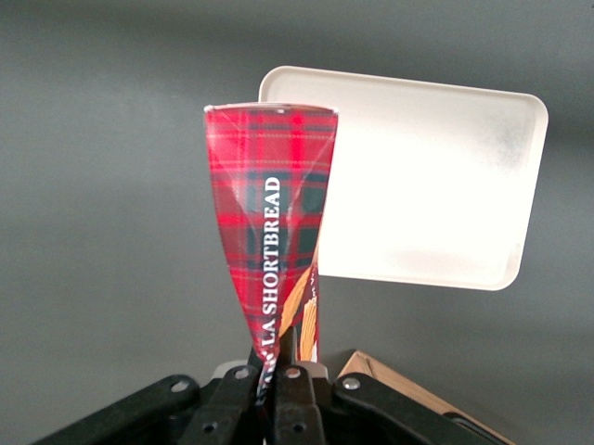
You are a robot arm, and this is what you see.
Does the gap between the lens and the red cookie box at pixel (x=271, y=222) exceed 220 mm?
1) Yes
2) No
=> 2
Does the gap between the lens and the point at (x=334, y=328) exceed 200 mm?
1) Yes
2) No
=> 1
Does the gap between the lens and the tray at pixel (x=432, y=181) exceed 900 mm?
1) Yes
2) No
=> 2
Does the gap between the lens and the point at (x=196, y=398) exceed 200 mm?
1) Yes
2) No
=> 2
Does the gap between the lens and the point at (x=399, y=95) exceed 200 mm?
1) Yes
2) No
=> 1
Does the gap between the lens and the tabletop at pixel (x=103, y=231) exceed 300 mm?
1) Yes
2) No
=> 1
